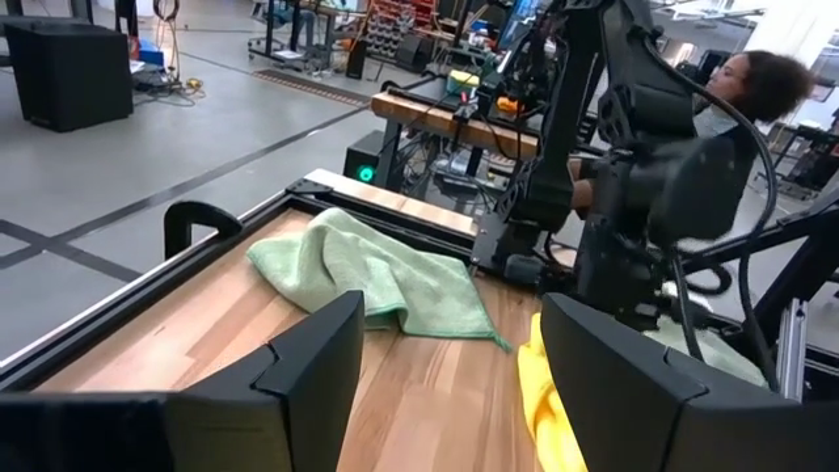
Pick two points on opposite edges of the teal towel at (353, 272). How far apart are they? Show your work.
Physical size: about 30.3 cm
Endpoints: (273, 238), (498, 336)
Size in pixels = sqrt((498 - 273)^2 + (336 - 238)^2) = 245 px
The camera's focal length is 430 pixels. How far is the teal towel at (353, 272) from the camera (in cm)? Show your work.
Depth = focal length * physical size / size in pixels = 430 * 30.3 / 245 = 53.2 cm
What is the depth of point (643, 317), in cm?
39.5
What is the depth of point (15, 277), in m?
1.428
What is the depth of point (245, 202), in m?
2.222
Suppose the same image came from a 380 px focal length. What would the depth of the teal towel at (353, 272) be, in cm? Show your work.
Depth = focal length * physical size / size in pixels = 380 * 30.3 / 245 = 47.0 cm
